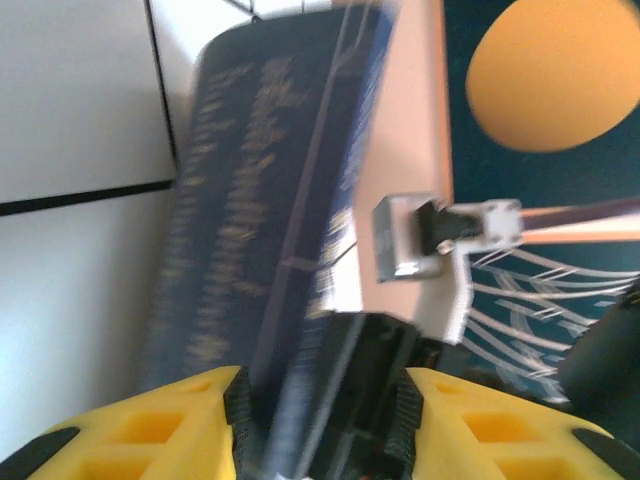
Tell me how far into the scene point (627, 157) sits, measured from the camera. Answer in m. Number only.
0.436
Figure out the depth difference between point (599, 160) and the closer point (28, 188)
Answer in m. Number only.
0.325
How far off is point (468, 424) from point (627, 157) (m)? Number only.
0.503
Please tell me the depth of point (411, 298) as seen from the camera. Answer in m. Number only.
0.528
